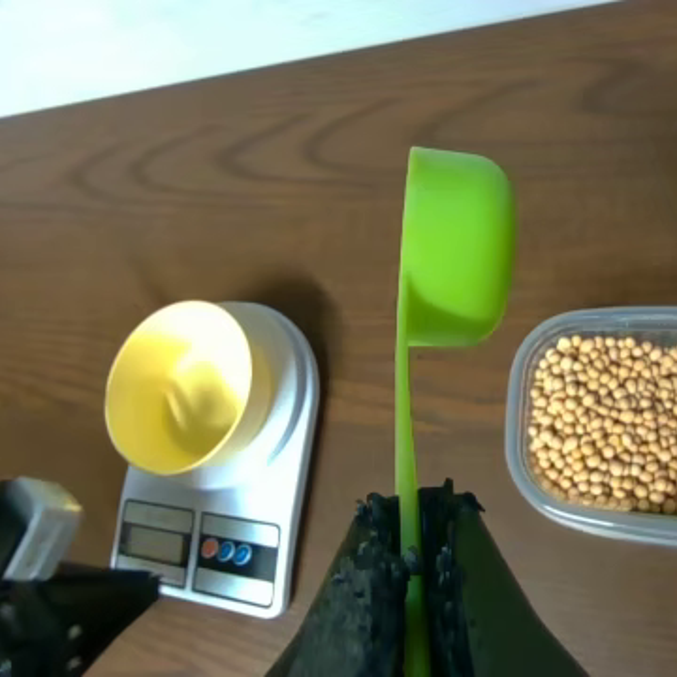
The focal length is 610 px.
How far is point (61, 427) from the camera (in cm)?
54.7
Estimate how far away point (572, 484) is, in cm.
32.2
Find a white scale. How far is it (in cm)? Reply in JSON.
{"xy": [207, 519], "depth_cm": 44.0}
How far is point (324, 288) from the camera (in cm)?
49.5
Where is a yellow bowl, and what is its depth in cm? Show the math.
Location: (187, 388)
Endpoints: (146, 318), (212, 456)
Span in the image = sqrt((212 - 146)**2 + (456 - 318)**2) = 153 px
True span ~ 10.9 cm
Distance = focal length * true span / span in the image = 610 * 10.9 / 153 = 43.5 cm
